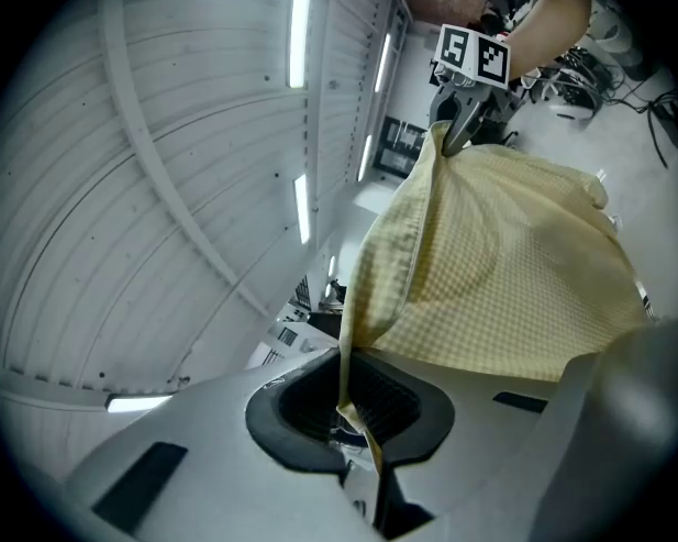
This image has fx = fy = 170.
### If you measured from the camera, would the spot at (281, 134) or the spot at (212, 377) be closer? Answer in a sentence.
Looking at the spot at (281, 134) and the spot at (212, 377), the camera sits closer to the spot at (281, 134).

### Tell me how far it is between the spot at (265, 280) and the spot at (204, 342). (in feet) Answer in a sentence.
The straight-line distance between the spot at (265, 280) and the spot at (204, 342) is 4.7 ft.

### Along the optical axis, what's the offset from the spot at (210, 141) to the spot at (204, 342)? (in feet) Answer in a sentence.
The depth of the spot at (204, 342) exceeds that of the spot at (210, 141) by 3.1 ft.

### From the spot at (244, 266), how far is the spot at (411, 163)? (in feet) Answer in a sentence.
The distance separating the spot at (244, 266) and the spot at (411, 163) is roughly 18.8 ft.

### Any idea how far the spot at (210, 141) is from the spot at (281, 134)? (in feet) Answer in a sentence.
Measured point to point, the spot at (210, 141) and the spot at (281, 134) are 3.1 ft apart.

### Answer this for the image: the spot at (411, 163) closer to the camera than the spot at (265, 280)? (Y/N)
N

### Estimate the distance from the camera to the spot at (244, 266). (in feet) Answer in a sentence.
The distance from the camera to the spot at (244, 266) is 7.3 ft.

